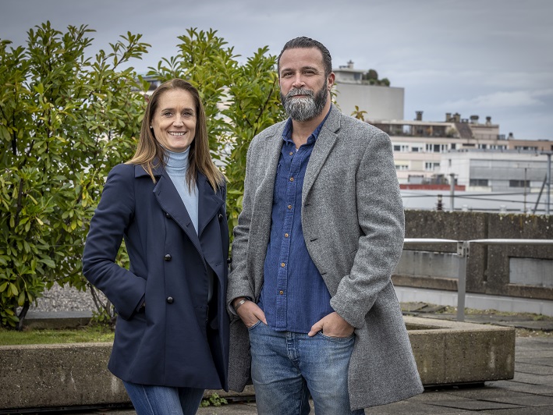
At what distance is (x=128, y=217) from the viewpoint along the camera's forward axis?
382cm

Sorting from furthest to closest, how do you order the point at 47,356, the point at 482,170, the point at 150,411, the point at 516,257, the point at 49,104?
1. the point at 482,170
2. the point at 516,257
3. the point at 49,104
4. the point at 47,356
5. the point at 150,411

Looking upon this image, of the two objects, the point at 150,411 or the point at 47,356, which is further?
the point at 47,356

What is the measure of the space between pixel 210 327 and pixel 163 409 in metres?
0.37

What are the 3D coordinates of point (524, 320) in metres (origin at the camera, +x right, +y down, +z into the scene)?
(3.23, 1.47, 13.04)

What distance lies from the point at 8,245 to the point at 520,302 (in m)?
8.86

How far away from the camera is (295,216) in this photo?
392 centimetres

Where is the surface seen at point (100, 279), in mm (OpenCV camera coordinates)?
(-660, 270, 3751)

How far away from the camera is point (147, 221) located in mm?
3824

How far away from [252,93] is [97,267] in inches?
156

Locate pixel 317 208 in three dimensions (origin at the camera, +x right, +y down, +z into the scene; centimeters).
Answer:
(16, 0, 385)

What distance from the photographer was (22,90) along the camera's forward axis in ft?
23.5

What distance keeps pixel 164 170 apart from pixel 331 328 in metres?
0.90

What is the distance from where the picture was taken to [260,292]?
3.99m

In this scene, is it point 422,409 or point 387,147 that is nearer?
point 387,147

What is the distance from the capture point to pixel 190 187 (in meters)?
3.99

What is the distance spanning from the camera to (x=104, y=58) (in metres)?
7.81

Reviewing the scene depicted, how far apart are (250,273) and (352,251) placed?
1.43ft

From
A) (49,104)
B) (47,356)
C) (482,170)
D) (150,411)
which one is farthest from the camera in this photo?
(482,170)

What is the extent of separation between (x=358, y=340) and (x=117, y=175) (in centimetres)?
112

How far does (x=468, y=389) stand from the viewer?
305 inches

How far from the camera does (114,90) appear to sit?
7.77 m
